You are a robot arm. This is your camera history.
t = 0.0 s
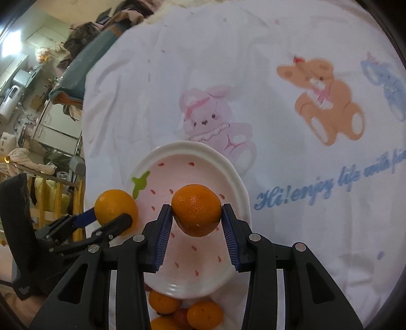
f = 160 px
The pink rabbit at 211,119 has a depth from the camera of twenty centimetres.
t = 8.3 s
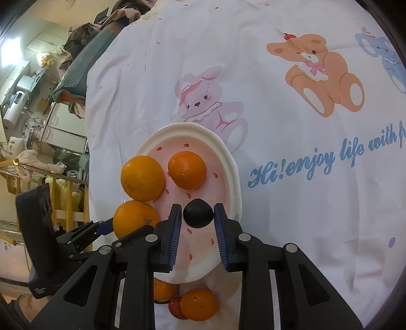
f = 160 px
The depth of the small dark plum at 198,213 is twelve centimetres.
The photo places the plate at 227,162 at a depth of fourteen centimetres.
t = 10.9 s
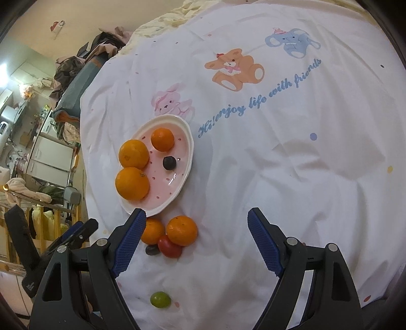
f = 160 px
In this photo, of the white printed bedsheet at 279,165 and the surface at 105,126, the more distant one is the surface at 105,126.
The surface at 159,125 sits thirty-one centimetres from the camera.
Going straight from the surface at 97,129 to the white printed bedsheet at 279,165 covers fifty-one centimetres.
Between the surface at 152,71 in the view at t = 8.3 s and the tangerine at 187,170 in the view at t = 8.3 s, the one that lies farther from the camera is the surface at 152,71 in the view at t = 8.3 s.
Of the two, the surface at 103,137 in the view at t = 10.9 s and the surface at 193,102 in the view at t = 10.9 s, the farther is the surface at 103,137 in the view at t = 10.9 s.
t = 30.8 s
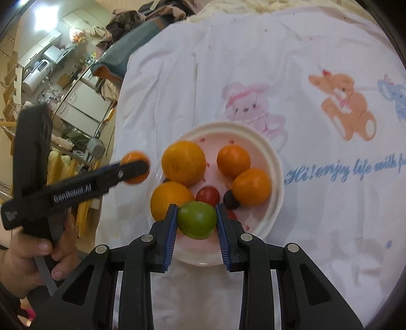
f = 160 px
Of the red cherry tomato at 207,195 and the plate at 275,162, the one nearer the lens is the plate.
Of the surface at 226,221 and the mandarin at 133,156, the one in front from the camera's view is the surface at 226,221.
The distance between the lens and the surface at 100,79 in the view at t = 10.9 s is fifty centimetres.
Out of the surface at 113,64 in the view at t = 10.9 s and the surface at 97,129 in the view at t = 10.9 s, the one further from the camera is the surface at 113,64 in the view at t = 10.9 s.
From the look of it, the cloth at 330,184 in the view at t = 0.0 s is eleven centimetres from the camera.
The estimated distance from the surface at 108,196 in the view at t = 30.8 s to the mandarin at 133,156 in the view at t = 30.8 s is eighteen centimetres.
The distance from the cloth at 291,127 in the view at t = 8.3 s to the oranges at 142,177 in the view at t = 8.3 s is seventeen centimetres.
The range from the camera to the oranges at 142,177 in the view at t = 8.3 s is eighteen centimetres.
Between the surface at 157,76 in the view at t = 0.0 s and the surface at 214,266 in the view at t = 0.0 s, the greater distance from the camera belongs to the surface at 157,76 in the view at t = 0.0 s.
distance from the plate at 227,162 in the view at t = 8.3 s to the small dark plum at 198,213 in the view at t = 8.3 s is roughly six centimetres
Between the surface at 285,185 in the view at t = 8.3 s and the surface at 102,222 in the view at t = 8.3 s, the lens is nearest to the surface at 285,185 in the view at t = 8.3 s.
